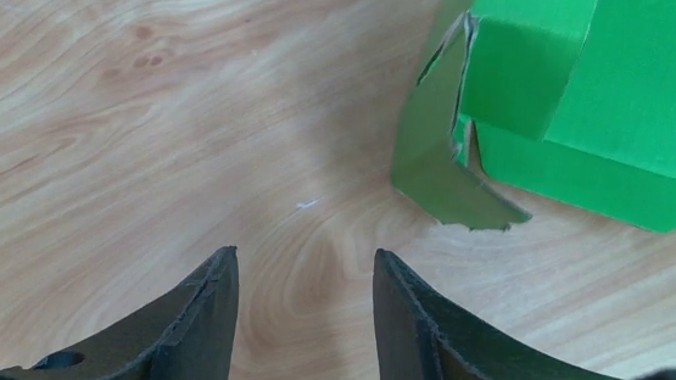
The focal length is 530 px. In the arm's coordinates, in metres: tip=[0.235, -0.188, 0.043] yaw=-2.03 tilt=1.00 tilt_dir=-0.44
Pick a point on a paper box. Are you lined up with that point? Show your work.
Paper box: at (620, 71)
Where the gripper would land, going straight down: (306, 259)
Gap right in the image ≈ 0.093 m
Gap up in the image ≈ 0.057 m
Image right, in the arm's axes = (cos(yaw), sin(yaw)) = (cos(-2.03), sin(-2.03)) = (-0.443, -0.896)
Image up, in the arm's axes = (-sin(yaw), cos(yaw)) = (0.896, -0.443)
Move = gap right * image right + gap up * image up = 0.093 * (-0.443, -0.896) + 0.057 * (0.896, -0.443) = (0.010, -0.109) m
Target = tip + move = (0.235, -0.188) + (0.010, -0.109) = (0.245, -0.297) m
Distance to move = sqrt(0.010^2 + (-0.109)^2) = 0.109 m
Lined up (within 0.02 m)? 0.109 >= 0.02, so no
